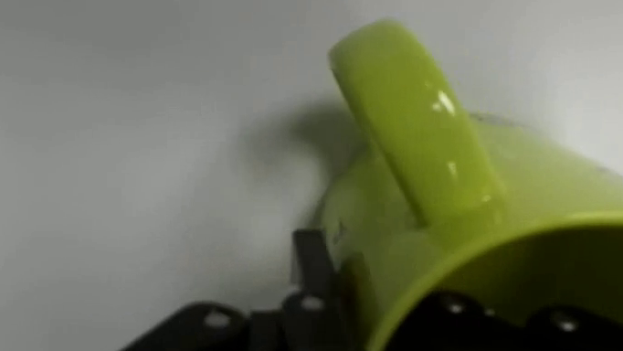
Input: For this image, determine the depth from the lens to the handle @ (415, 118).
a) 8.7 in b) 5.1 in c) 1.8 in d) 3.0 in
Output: b)
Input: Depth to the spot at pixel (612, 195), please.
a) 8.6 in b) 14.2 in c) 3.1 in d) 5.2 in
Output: d)
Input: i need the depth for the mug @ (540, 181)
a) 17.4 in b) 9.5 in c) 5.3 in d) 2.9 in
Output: c)
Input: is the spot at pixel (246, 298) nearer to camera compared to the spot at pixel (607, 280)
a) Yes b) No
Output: b)
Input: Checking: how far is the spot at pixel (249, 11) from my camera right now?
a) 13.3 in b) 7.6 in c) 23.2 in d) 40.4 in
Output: b)
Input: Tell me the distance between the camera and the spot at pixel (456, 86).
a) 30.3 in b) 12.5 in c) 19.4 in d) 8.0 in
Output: d)
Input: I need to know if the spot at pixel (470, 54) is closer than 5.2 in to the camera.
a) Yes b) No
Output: b)
